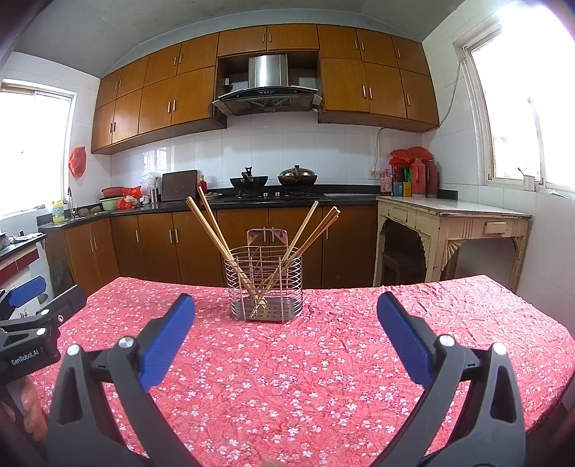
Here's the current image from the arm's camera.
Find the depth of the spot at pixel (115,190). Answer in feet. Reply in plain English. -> The scene depth at the spot at pixel (115,190) is 6 ft.
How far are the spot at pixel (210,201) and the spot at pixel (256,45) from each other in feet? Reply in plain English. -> Between the spot at pixel (210,201) and the spot at pixel (256,45), the distance is 5 ft.
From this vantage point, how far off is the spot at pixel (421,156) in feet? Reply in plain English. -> From where the picture was taken, the spot at pixel (421,156) is about 6 ft away.
